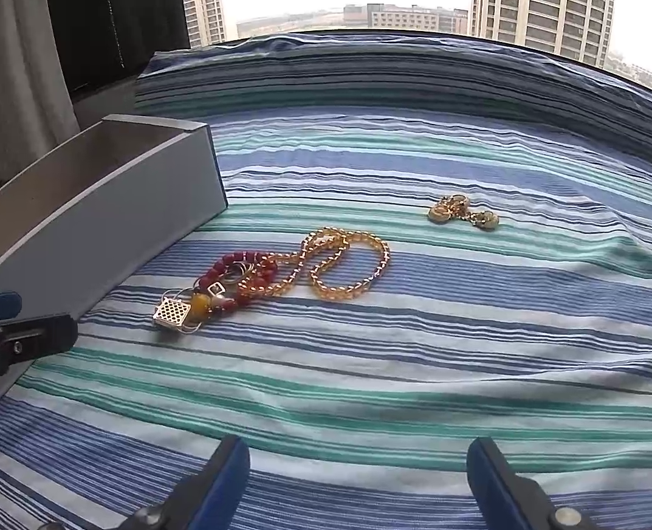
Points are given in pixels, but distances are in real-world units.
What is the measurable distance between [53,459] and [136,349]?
0.374ft

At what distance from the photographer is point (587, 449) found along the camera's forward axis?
0.17m

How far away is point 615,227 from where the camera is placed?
1.079 feet

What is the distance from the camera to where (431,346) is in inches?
9.62

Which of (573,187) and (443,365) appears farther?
(573,187)

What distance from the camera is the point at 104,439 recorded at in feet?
0.68

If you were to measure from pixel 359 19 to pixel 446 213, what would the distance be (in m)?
0.62

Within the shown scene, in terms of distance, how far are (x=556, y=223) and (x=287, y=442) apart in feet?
1.14

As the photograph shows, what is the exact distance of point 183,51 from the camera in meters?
0.73

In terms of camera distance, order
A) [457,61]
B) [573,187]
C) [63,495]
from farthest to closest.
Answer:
[457,61]
[573,187]
[63,495]

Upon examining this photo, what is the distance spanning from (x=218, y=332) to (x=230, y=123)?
0.49m

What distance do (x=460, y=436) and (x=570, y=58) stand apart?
2.717ft

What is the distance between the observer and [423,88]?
2.014ft

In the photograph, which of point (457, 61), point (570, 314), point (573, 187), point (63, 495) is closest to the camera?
point (63, 495)

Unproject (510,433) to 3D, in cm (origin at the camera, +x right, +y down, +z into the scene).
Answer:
(11.2, 9.9, 19.0)

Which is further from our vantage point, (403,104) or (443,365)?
(403,104)

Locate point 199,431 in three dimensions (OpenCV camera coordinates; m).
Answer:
(-0.083, 0.102, 0.211)

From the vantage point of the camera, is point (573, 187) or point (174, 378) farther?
point (573, 187)

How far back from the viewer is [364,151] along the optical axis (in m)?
0.49

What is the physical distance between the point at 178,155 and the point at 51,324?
0.23m

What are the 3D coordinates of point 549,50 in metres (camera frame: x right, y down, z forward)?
(0.451, -0.494, 0.602)

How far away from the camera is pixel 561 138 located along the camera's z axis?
0.54 meters

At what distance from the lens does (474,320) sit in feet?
0.85
